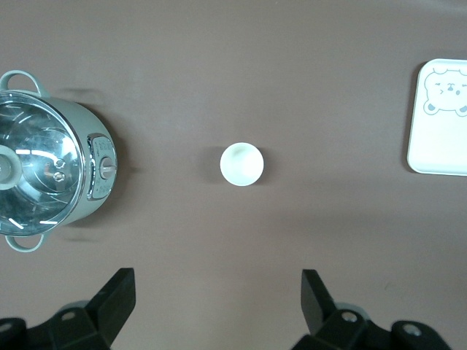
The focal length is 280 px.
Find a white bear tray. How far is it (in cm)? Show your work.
Location: (440, 146)
Opposite edges: (436, 58), (436, 173)
Size in pixels = 173 - 58 = 115 px
Real size ~ 22.4 cm
Depth = focal length * real size / size in pixels = 280 * 22.4 / 115 = 54.5 cm
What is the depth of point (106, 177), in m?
0.512
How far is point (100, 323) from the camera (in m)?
0.115
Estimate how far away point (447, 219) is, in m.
0.584
